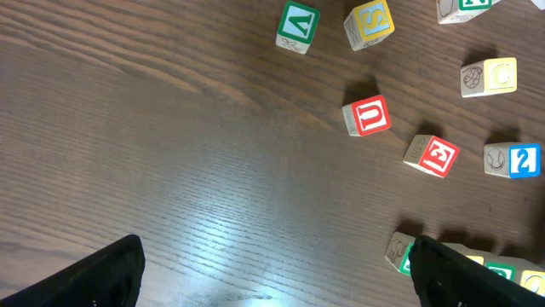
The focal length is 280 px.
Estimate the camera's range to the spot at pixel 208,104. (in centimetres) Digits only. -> 26.5
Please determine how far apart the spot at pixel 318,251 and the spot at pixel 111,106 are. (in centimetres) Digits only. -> 24.7
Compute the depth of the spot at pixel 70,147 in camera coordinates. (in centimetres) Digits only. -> 26.4
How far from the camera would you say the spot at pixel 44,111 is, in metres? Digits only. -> 0.261
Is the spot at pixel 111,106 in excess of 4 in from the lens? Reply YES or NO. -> YES.
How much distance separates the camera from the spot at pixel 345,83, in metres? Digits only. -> 0.268
